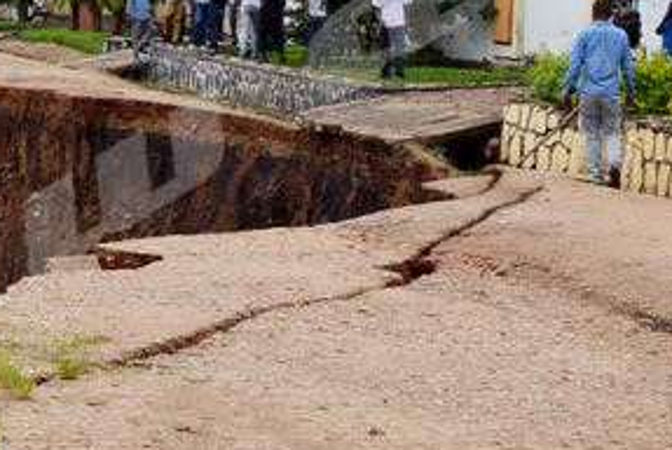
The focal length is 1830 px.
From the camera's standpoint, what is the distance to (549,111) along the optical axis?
54.9 ft

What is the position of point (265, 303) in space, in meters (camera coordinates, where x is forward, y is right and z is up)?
(10.63, -0.41, -0.45)

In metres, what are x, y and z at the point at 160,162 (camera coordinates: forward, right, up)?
(20.65, -1.98, 0.70)

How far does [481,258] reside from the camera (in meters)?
12.5

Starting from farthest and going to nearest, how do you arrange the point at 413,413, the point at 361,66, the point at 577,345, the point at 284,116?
1. the point at 361,66
2. the point at 284,116
3. the point at 577,345
4. the point at 413,413

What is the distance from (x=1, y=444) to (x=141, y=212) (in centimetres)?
1292

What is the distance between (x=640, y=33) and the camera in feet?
68.7

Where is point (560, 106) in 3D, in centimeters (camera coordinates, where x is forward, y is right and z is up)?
(1669, 203, 107)

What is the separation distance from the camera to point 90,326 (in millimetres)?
9671

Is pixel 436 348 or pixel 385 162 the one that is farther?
pixel 385 162

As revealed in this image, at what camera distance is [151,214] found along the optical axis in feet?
66.1

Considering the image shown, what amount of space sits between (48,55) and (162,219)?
45.5ft

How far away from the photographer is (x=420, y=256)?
12583mm

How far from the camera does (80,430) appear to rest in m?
7.73

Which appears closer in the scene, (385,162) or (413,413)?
(413,413)

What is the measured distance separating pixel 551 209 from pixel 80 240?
849 centimetres

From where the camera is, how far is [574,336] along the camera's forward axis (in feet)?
33.7

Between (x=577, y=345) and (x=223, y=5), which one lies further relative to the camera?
(x=223, y=5)

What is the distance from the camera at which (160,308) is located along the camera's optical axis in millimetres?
10265

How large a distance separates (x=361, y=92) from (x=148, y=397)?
1223 cm

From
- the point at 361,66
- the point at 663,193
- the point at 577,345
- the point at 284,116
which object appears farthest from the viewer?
the point at 361,66

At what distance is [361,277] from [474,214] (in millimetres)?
2634

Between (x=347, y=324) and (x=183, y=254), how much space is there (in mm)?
2352
